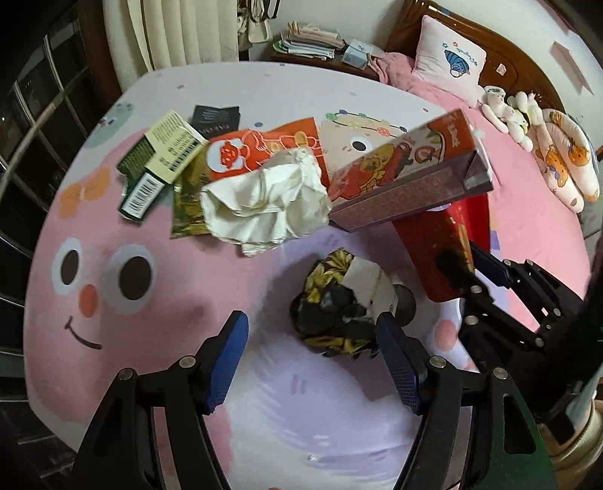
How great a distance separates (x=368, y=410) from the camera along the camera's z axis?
7.17 inches

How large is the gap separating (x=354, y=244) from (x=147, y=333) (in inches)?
8.88

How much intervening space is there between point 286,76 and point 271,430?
0.51 meters

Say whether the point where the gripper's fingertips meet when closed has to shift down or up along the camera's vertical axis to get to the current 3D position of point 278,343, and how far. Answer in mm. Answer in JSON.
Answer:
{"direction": "down", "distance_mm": 41}

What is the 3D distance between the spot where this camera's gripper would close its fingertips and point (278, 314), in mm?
78

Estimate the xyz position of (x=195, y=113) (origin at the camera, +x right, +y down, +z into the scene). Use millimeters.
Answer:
(-168, -213, 271)

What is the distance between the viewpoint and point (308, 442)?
0.539 feet

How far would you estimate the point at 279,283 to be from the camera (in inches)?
8.34

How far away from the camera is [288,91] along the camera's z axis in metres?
0.32

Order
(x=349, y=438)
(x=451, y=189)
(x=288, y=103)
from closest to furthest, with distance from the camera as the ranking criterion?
(x=451, y=189), (x=349, y=438), (x=288, y=103)

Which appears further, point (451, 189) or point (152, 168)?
point (152, 168)

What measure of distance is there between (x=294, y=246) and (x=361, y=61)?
115.0 cm

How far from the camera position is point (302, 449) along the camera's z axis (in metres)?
0.16

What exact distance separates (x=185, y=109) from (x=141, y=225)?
0.21 meters

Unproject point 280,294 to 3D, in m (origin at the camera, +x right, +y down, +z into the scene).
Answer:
(-0.026, 0.034, 0.208)

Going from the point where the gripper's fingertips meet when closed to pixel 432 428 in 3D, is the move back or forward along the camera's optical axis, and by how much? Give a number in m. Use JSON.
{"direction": "back", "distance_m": 0.087}

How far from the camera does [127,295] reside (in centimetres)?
18.5

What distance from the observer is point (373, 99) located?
35.0 cm

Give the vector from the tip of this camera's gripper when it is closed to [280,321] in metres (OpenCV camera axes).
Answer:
(-0.025, 0.022, 0.070)

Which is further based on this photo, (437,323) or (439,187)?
(437,323)

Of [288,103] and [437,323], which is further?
[288,103]

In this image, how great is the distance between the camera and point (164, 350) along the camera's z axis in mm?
173

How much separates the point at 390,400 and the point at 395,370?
0.472ft

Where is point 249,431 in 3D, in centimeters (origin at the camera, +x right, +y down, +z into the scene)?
(-5.3, 15.5, 16.1)

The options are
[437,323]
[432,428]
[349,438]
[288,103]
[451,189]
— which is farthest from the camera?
[288,103]

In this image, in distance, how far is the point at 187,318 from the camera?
0.615ft

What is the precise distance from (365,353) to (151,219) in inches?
10.28
